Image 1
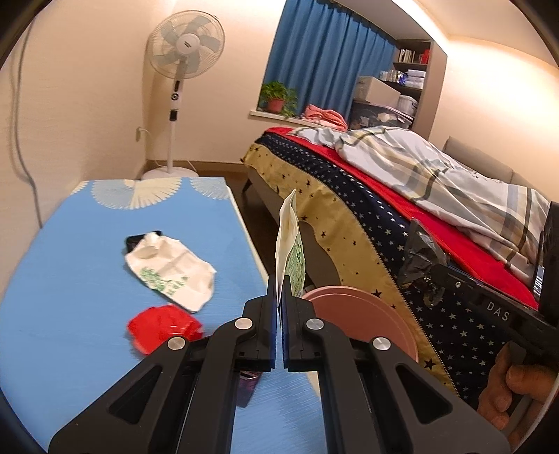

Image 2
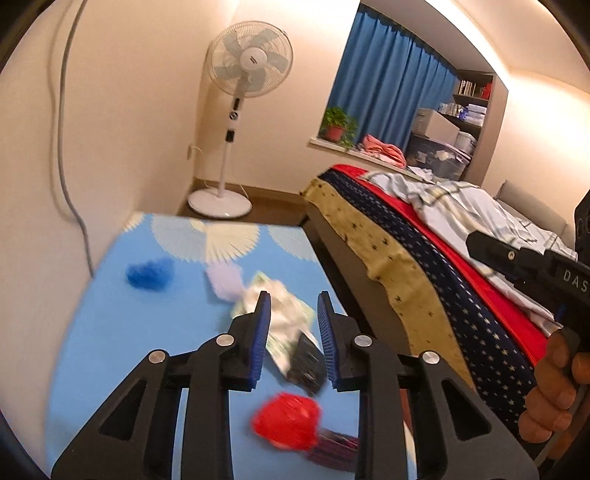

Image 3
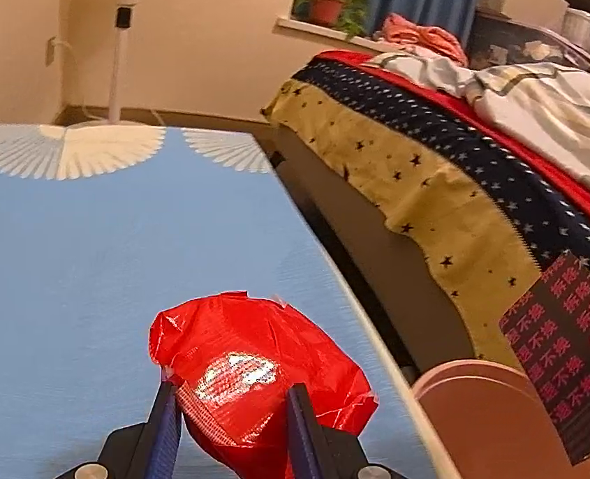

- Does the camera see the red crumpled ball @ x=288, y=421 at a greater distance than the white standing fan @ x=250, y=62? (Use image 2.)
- No.
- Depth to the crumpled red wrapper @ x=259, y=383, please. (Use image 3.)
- Approximately 119 mm.
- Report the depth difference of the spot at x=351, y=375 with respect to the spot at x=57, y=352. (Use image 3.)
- Approximately -81 mm.
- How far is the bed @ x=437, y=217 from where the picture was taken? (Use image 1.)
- Approximately 378 mm.
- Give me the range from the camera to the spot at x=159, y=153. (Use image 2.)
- Approximately 597 mm.
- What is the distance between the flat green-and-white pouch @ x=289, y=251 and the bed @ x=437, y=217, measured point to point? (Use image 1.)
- Approximately 422 mm.
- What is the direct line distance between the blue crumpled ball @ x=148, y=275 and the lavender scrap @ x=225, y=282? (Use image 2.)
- Approximately 135 mm.
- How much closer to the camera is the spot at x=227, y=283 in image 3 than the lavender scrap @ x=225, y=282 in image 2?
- 60 mm.
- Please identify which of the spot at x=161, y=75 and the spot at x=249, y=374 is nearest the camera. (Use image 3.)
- The spot at x=249, y=374.
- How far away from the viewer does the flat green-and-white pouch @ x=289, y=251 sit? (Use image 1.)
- Approximately 125 mm.
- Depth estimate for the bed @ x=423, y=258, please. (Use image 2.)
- Approximately 510 mm.
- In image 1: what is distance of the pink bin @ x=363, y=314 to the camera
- Approximately 401 mm.
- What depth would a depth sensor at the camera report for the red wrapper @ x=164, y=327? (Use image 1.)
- Approximately 190 mm.
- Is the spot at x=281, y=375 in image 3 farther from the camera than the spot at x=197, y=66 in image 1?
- No.
